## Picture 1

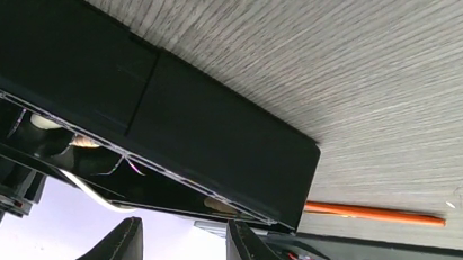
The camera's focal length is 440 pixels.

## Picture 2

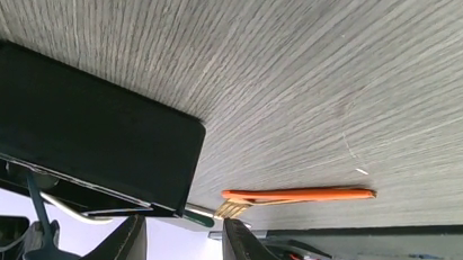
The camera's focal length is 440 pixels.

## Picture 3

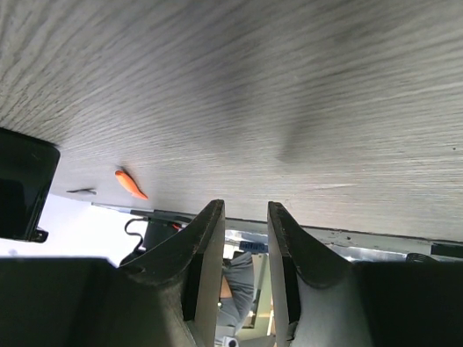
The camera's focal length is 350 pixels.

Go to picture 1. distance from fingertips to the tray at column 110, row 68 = 7.9 cm
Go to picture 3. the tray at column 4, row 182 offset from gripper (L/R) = Left: 12.1 cm
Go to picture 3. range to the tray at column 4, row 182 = 17.0 cm
